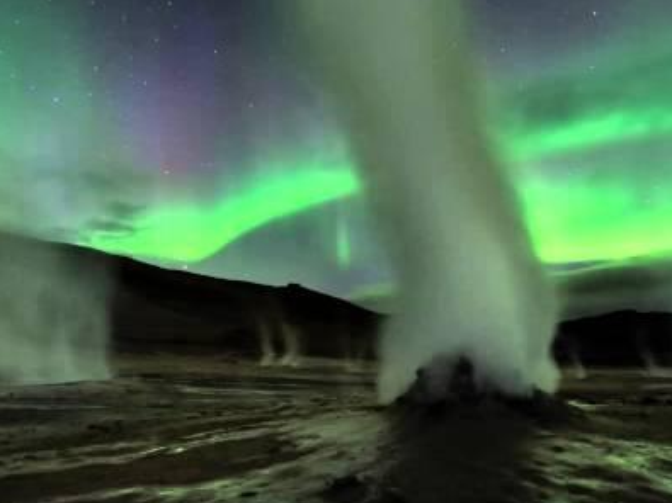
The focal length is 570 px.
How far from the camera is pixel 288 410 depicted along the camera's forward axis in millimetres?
20531

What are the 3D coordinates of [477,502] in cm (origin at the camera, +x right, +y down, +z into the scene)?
(184, 326, 725)

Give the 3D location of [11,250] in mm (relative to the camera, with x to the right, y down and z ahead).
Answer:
(-33886, -88, 64886)

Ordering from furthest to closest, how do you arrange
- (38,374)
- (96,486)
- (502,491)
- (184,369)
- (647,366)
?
(647,366) → (184,369) → (38,374) → (96,486) → (502,491)

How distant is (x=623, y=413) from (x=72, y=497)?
50.2 feet

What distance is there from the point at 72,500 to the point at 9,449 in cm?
487

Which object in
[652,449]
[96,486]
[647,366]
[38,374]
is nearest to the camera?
[96,486]

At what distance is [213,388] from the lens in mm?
29747

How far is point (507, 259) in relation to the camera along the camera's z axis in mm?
18237

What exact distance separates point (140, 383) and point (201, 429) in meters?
13.5

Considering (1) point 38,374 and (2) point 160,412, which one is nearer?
(2) point 160,412

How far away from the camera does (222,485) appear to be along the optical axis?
359 inches

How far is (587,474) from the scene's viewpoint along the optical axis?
880 centimetres

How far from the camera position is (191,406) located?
849 inches

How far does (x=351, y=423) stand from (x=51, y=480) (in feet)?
24.2

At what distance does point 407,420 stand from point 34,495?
8193 mm

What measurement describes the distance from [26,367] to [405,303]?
63.7 ft

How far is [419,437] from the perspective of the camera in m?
12.2

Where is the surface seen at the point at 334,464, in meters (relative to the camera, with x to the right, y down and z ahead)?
(0.01, 3.73, 10.05)

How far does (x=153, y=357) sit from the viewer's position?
182ft

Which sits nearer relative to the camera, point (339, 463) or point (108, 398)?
point (339, 463)

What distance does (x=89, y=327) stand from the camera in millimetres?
52750

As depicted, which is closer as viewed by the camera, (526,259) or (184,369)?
(526,259)
